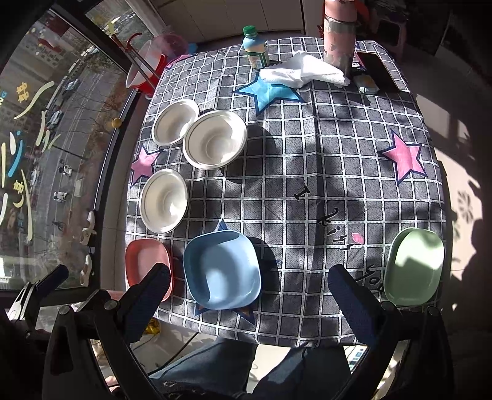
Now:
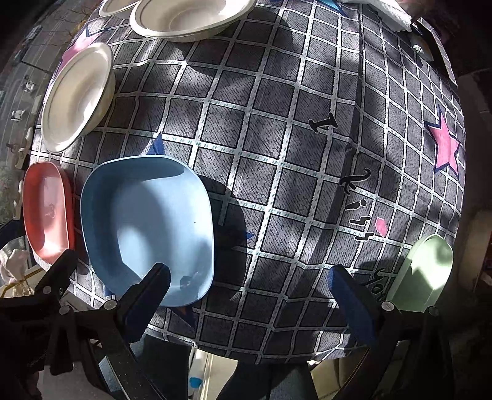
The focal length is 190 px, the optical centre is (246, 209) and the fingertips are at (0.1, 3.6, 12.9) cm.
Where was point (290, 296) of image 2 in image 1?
[308, 292]
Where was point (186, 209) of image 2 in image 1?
[243, 254]
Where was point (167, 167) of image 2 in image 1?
[230, 235]
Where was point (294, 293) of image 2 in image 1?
[309, 289]
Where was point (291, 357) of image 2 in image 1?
[321, 338]
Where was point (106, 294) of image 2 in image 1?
[196, 314]
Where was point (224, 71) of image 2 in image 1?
[246, 179]
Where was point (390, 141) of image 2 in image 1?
[348, 183]
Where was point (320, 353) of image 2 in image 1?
[344, 336]
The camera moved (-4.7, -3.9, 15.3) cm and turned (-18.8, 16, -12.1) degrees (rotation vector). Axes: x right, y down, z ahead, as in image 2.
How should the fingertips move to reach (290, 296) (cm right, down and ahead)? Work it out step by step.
In image 1: (308, 292)
Lens distortion: too large to triangulate
Depth by eye ≈ 17.3 cm
Right of the camera ≈ 4.4 cm
Down from the camera ≈ 8.7 cm
Offset = (right, down, depth) - fingertips = (4.4, 8.7, 17.3) - (0.1, 3.6, 12.9) = (4.3, 5.1, 4.4) cm
Is that point where the fingertips would close? no
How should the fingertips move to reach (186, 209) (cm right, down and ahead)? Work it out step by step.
In image 1: (243, 254)
Lens distortion: too large to triangulate
Depth by eye ≈ 15.7 cm
Right of the camera = (x - centre x) * depth / focal length = (186 - 246) * 15.7 / 190 = -5.0 cm
Down from the camera = (y - centre y) * depth / focal length = (209 - 209) * 15.7 / 190 = 0.0 cm
Offset = (right, down, depth) - fingertips = (-5.0, 0.0, 15.7) - (0.1, 3.6, 12.9) = (-5.1, -3.6, 2.8) cm
Is that point where the fingertips would close? no
